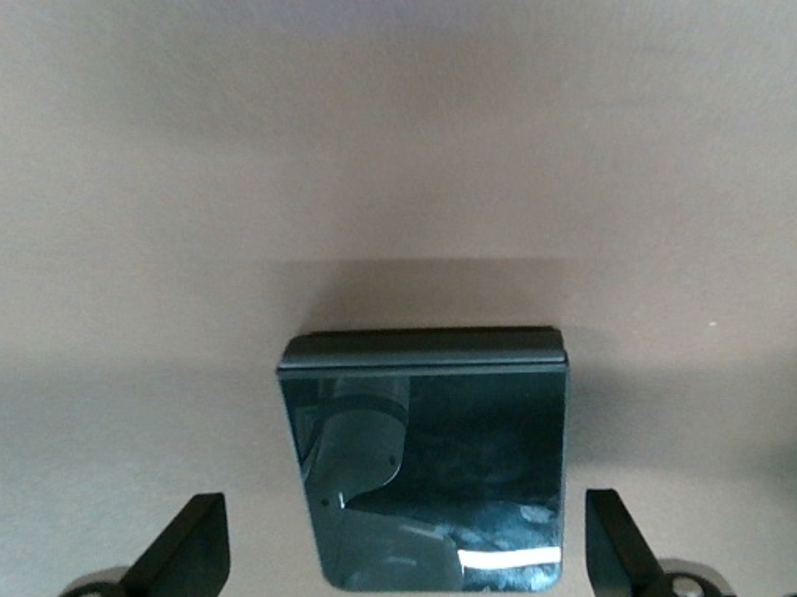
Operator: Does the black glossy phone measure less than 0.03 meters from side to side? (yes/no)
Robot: No
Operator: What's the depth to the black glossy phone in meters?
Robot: Approximately 0.154 meters
